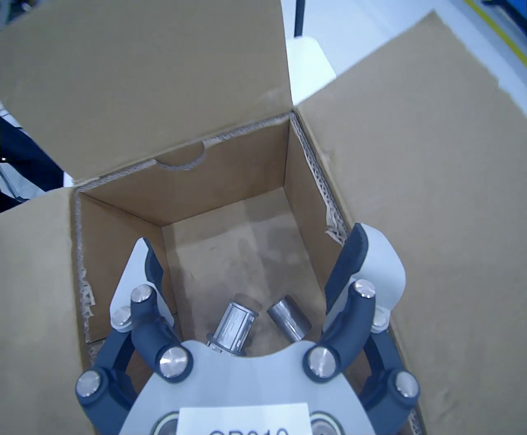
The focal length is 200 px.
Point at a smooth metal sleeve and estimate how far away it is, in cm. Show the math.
Position in the image: (287, 319)
Endpoints: (279, 328), (301, 311)
Apparent span = sqrt((301 - 279)^2 + (328 - 311)^2) = 28 px
Actual span: about 3.5 cm
Depth = focal length * actual span / apparent span = 200 * 3.5 / 28 = 25.0 cm
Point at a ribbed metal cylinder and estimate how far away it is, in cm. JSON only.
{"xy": [236, 326], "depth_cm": 23.8}
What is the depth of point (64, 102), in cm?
14.0
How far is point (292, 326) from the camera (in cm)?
24.7
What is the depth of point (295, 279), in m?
0.285
